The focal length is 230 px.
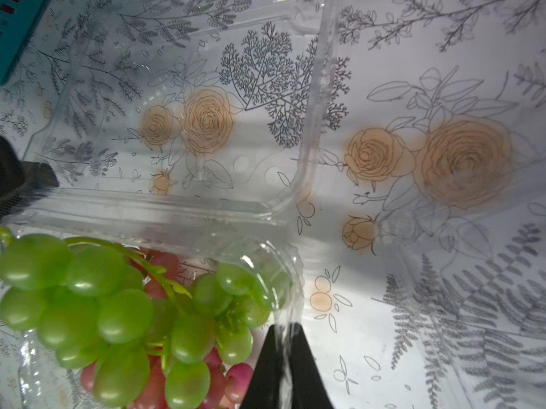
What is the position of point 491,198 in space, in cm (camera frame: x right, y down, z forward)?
(10.4, -0.2, 10.5)

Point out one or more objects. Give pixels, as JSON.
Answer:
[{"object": "clear thin-plastic clamshell container", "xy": [284, 255]}]

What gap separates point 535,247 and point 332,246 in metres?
0.091

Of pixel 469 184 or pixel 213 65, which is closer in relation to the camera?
pixel 469 184

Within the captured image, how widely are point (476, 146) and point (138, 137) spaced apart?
0.212m

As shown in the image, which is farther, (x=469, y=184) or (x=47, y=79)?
(x=47, y=79)

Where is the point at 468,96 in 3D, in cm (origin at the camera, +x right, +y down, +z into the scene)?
(9.3, -4.8, 10.6)

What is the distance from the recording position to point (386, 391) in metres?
0.125

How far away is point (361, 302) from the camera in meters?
0.127

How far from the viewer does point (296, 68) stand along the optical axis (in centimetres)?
13.4

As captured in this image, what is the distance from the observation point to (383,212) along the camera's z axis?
0.398 feet

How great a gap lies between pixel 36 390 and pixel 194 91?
1.028 ft

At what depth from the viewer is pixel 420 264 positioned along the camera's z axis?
0.381 ft

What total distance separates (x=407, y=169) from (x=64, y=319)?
16.9 cm

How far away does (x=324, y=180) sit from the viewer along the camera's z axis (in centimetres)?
13.1

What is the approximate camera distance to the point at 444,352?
114mm

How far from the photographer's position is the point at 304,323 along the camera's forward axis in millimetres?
139

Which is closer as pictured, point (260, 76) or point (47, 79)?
point (260, 76)
